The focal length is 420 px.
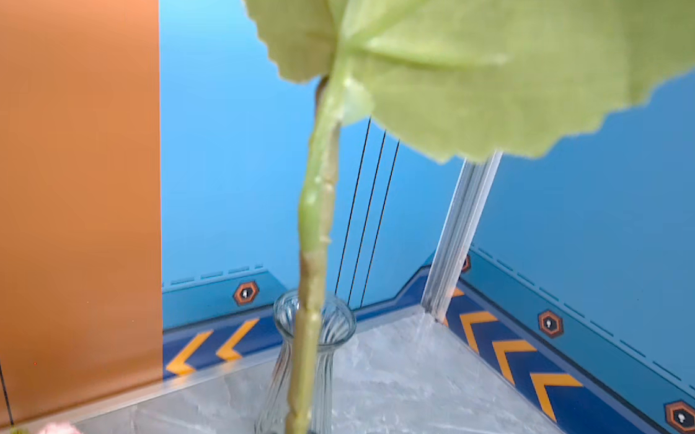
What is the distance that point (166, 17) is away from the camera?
429mm

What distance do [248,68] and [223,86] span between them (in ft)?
0.129

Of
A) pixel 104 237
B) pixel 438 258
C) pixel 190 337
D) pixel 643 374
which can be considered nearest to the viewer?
pixel 104 237

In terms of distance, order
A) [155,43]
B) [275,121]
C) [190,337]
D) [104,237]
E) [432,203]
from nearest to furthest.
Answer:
1. [155,43]
2. [104,237]
3. [275,121]
4. [190,337]
5. [432,203]

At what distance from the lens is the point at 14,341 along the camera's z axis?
470 millimetres

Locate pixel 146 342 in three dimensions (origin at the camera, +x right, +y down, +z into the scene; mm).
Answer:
(-303, 176, 586)

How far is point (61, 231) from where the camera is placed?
0.451 meters

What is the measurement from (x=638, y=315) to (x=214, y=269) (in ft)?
2.071

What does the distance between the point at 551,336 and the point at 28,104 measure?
843 mm

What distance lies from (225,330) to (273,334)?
10.1 centimetres

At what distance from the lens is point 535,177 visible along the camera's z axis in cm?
78.2

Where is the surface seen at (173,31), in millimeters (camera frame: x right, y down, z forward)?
(-195, -192, 438)

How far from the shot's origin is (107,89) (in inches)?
16.59

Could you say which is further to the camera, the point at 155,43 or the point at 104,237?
the point at 104,237

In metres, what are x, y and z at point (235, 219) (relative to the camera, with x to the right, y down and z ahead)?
(-0.167, 0.003, 0.591)

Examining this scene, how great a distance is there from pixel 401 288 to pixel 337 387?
289mm

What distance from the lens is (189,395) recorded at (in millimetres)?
600

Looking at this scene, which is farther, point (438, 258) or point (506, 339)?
point (438, 258)

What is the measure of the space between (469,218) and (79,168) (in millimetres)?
696

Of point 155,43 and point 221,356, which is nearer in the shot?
point 155,43

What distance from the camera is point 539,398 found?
0.818 m

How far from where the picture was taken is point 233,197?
573mm

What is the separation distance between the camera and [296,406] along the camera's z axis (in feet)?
0.247
